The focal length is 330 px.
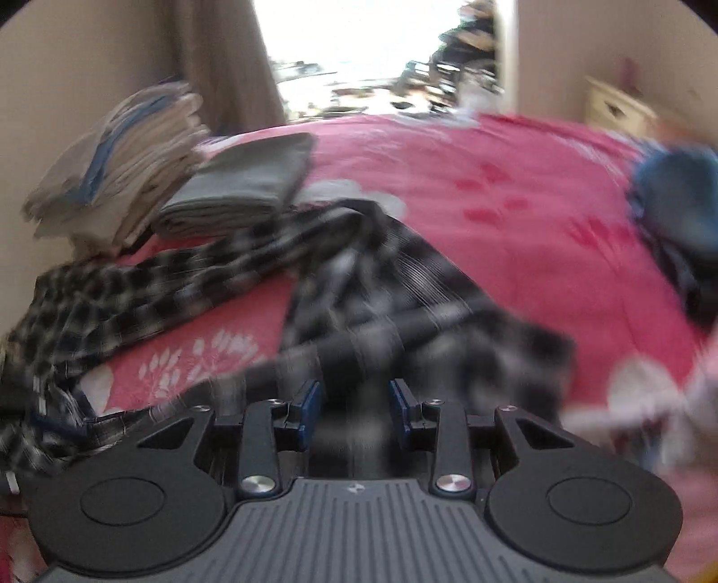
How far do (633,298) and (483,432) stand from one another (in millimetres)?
338

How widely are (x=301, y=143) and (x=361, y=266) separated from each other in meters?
0.316

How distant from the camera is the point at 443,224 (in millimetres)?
398

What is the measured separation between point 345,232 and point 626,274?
34.2 cm

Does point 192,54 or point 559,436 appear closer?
point 559,436

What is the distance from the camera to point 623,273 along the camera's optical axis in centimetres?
30.3

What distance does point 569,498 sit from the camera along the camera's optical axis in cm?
4.9

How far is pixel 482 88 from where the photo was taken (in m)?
1.511

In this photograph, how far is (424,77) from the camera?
1.795 m

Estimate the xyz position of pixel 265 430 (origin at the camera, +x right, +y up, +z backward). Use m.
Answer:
(-0.024, -0.030, -0.078)

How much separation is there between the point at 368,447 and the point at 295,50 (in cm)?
253.5

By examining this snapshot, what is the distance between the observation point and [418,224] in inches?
15.91

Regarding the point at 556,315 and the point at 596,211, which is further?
the point at 596,211

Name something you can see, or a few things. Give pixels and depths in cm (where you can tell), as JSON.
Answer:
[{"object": "cream cabinet", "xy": [619, 107]}, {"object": "folded grey garment", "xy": [242, 184], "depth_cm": 45.8}]

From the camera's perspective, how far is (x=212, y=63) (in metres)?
1.230

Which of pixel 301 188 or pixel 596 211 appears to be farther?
pixel 301 188

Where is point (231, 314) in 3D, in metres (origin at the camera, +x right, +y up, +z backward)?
(-0.137, -0.004, -0.340)

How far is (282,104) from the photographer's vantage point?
1443 millimetres
